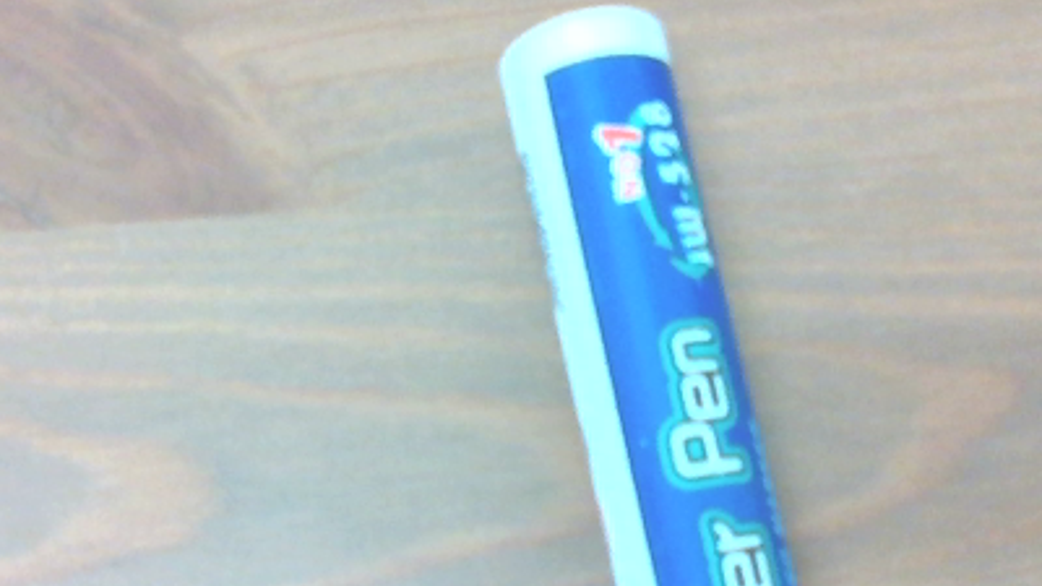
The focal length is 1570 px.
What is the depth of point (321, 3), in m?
0.173
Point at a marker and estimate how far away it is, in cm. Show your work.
Location: (709, 561)
Opposite edges: (611, 562), (781, 521)
Span in pixels = sqrt((781 - 611)**2 + (562 - 521)**2) = 175 px
Physical span ~ 1.6 cm
Depth = focal length * physical span / span in pixels = 1570 * 1.6 / 175 = 14.4 cm
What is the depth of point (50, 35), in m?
0.173
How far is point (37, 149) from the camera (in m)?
0.170
